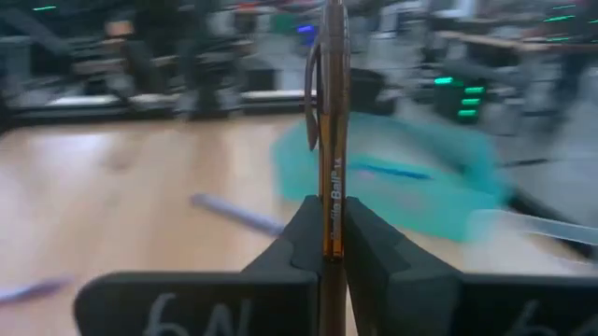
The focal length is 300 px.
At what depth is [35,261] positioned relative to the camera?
28.1cm

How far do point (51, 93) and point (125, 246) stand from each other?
478mm

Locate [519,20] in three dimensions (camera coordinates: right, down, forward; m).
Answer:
(1.996, -1.329, 2.717)

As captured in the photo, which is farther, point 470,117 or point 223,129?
point 470,117

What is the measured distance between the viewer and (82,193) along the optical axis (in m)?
0.382

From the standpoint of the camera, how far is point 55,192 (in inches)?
15.02

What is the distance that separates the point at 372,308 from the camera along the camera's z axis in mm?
69

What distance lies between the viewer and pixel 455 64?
2.968m

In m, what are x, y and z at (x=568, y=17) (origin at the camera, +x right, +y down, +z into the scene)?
(2.252, -1.252, 2.522)

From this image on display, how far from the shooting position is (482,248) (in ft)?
1.075

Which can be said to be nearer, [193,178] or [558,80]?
[193,178]

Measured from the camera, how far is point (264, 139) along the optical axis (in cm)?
56.6

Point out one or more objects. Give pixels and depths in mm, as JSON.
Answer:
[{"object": "dark brown pen", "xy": [333, 121], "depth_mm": 87}]

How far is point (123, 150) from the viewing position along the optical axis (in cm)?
49.7

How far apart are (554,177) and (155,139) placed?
8.723 ft

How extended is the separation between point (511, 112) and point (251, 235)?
10.560 ft

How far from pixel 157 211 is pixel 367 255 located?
34.3 cm
